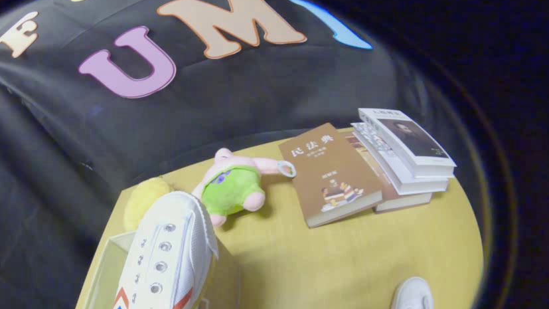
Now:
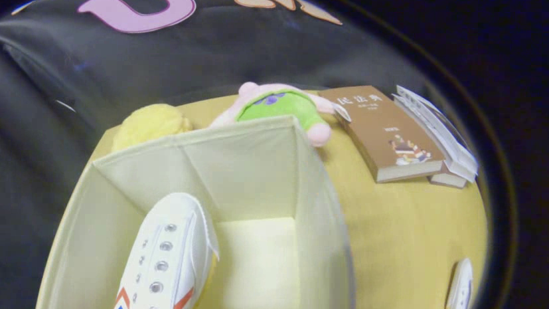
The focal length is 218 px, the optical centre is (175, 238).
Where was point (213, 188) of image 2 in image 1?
hidden
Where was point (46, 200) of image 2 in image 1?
[77, 248]
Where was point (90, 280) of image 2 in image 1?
[109, 302]
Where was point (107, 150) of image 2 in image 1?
[122, 211]
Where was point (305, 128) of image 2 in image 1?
[243, 198]
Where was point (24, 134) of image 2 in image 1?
[55, 194]
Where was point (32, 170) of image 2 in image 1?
[65, 224]
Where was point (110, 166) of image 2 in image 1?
[118, 240]
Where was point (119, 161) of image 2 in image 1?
[123, 238]
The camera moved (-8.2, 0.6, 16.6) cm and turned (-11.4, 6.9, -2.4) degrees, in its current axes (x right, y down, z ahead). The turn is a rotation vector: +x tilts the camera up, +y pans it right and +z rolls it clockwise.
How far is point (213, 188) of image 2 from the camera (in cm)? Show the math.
Same point in image 1: hidden, so can't triangulate
Estimated depth ≈ 21.0 cm
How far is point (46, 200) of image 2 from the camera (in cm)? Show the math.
Same point in image 1: (77, 248)
Lens distortion: too large to triangulate
Estimated depth ≈ 61.0 cm
